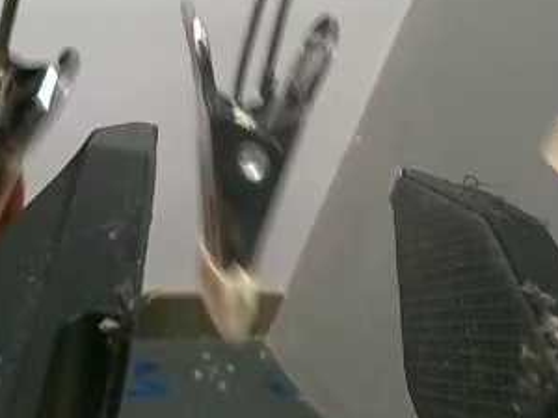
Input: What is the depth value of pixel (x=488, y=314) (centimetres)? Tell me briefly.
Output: The distance between the lens and pixel (x=488, y=314) is 8.0 centimeters.
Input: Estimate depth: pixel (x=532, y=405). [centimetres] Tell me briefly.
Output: Along the camera's viewing axis, pixel (x=532, y=405) is 7.2 centimeters out.
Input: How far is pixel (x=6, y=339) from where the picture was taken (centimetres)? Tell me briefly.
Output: The photo places pixel (x=6, y=339) at a depth of 6.4 centimeters.
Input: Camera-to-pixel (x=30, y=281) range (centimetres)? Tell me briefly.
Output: The depth at pixel (x=30, y=281) is 6.7 centimeters.
